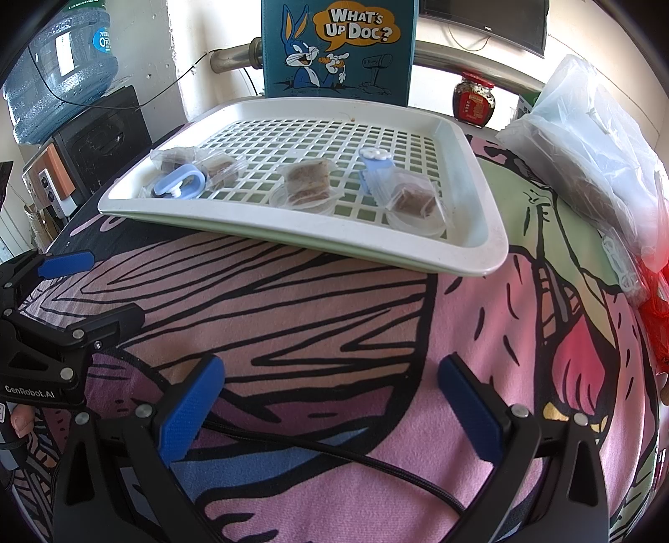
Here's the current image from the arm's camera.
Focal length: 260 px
Input: For this photo, is point <456, 324> or point <169, 189> closer to the camera?
Output: Point <456, 324>.
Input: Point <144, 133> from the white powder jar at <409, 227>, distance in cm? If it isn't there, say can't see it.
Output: can't see it
Input: Find a red-lidded jar and give the pixel. If it isn't there, say can't see it.
Output: <475, 102>
Input: Say the depth of the white slotted tray at <481, 234>. In cm, please. If it isn't there, say can't see it.
Output: 12.2 cm.
